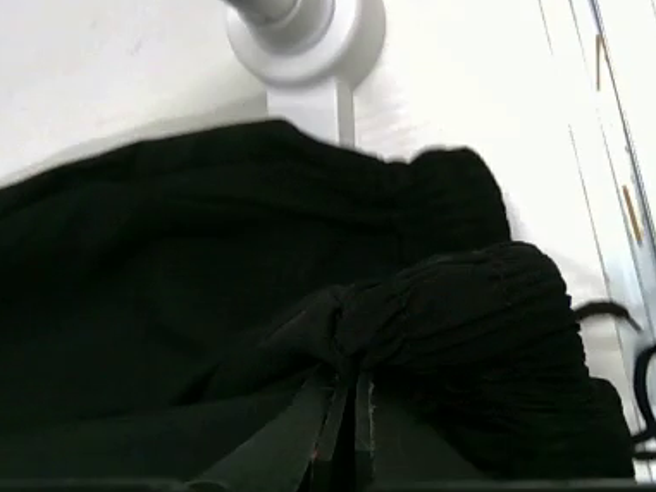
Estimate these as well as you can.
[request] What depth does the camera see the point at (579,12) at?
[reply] 26 cm
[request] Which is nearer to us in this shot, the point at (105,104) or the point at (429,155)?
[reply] the point at (429,155)
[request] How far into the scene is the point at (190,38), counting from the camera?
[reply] 31 cm
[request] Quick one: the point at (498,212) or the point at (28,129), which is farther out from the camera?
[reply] the point at (28,129)
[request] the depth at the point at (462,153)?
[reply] 25 cm
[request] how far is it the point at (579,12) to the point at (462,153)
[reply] 7 cm
